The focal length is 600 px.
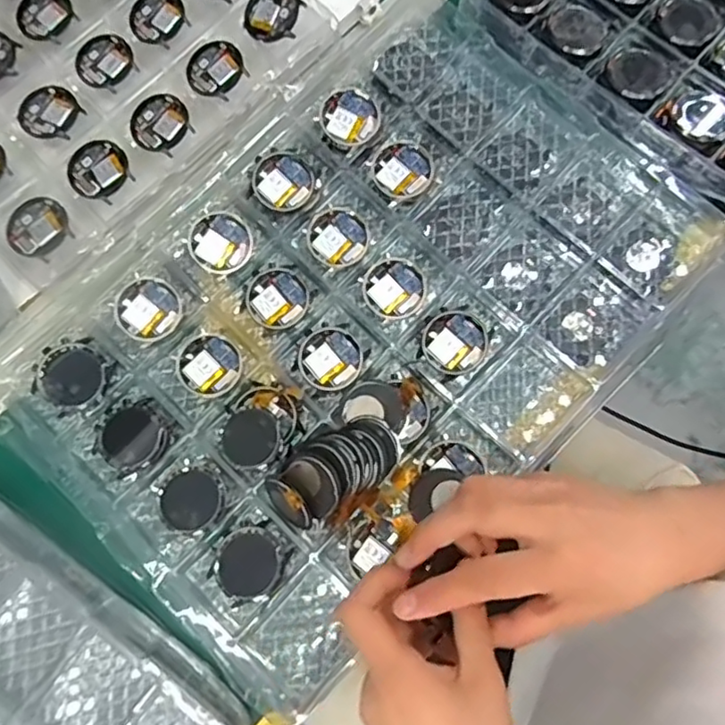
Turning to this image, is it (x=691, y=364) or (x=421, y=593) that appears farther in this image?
(x=691, y=364)

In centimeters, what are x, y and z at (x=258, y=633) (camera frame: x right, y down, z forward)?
(-6.7, 17.5, 39.1)

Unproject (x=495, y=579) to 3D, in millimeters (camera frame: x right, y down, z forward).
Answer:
(63, 103, 288)

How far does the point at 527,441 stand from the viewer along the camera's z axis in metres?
0.411

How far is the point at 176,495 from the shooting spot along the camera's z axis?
39.4 cm

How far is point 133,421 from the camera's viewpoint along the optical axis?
15.75 inches

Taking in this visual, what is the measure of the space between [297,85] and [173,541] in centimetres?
34.6

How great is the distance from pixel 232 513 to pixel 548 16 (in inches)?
17.81

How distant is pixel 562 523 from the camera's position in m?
0.293

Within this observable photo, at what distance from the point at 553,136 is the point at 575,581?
1.048ft

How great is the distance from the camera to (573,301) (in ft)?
1.394

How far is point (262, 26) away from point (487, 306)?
0.273m

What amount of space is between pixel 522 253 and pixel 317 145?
6.80 inches

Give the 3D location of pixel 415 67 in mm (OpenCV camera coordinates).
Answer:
(41, -229, 460)

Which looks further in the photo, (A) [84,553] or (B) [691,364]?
(B) [691,364]

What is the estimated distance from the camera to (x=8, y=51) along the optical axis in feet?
1.506

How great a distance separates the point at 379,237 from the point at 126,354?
200 millimetres

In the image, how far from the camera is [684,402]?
1159 millimetres

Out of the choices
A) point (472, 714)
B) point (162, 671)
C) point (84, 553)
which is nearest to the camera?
point (472, 714)

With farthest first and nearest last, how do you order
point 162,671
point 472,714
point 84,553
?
point 84,553 → point 162,671 → point 472,714

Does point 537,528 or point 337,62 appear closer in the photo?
point 537,528

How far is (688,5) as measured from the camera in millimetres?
483

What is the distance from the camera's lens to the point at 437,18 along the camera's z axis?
455 millimetres
